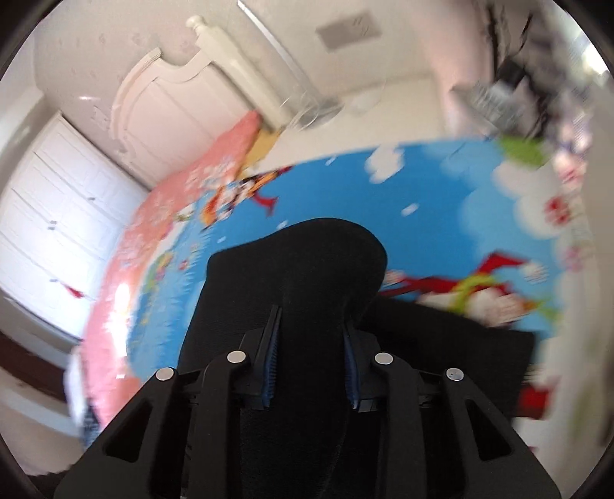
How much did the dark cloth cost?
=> The photo can't show what the cloth cost.
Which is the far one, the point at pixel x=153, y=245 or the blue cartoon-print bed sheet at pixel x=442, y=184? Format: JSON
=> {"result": "point at pixel x=153, y=245"}
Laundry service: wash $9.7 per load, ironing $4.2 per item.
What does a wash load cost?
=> $9.7 per load
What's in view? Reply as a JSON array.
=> ["black gripper fingers", "dark cloth", "blue printed bed sheet", "white headboard", "white paneled furniture or door", "wall"]
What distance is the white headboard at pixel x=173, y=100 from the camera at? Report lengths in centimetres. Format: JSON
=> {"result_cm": 77.3}
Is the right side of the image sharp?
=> No, the right side looks blurry.
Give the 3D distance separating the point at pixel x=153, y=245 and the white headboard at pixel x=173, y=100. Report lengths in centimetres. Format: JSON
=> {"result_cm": 67.0}
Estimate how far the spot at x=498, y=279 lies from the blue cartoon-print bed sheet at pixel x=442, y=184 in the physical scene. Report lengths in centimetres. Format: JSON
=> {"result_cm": 14.8}
